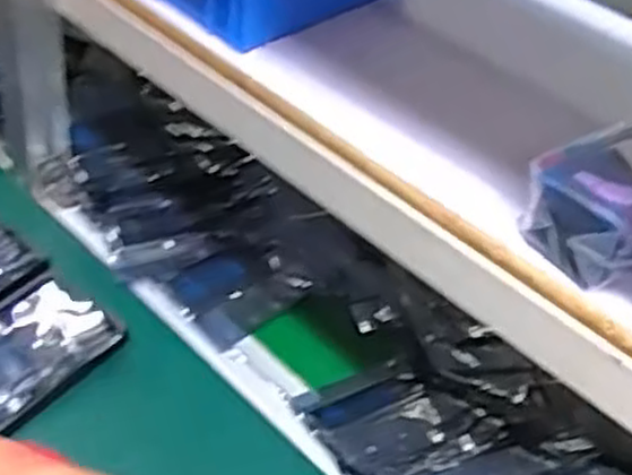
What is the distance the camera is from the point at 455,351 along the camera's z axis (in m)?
0.69

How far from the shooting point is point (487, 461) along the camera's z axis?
1.930 ft

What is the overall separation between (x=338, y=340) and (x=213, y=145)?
0.706 feet

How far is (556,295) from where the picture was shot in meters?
0.46

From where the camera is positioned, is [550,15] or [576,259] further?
[550,15]

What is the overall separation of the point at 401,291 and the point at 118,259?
23.7cm

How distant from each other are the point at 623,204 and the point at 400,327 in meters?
0.31

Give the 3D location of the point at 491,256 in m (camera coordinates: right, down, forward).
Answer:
(0.094, 0.010, 0.475)

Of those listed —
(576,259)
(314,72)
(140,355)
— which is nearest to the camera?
(576,259)

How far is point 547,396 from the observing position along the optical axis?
2.326ft

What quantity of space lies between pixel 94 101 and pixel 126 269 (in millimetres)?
201

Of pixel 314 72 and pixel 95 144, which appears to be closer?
pixel 314 72

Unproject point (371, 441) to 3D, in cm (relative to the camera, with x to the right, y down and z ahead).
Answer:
(3.7, 13.8, 60.2)

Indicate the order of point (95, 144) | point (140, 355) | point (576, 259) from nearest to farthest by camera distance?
point (576, 259), point (140, 355), point (95, 144)

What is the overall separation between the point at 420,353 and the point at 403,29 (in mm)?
253

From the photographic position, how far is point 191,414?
63.5cm

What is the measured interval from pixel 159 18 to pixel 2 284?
0.818 feet

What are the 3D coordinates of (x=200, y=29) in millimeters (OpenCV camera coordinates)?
(-77, -139, 568)

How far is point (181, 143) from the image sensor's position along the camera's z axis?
0.79 m

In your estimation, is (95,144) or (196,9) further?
(95,144)

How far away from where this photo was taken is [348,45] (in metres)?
0.59

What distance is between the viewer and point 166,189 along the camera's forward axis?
0.75 metres

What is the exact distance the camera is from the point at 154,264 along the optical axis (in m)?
0.71
